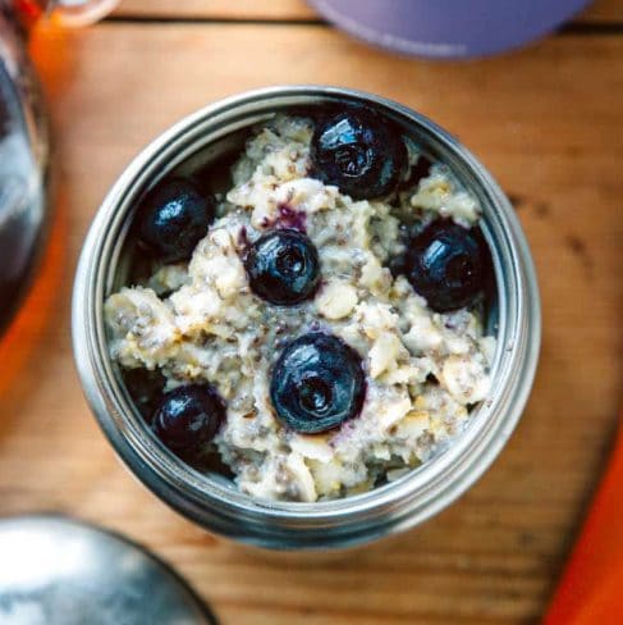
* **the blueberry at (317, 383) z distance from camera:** 0.274 m
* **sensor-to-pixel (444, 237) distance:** 0.287 m
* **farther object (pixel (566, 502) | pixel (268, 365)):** pixel (566, 502)
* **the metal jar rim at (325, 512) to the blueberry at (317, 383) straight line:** 0.021 m
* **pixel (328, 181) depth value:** 0.288 m
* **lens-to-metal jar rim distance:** 0.279 m
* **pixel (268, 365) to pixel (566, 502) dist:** 0.076 m
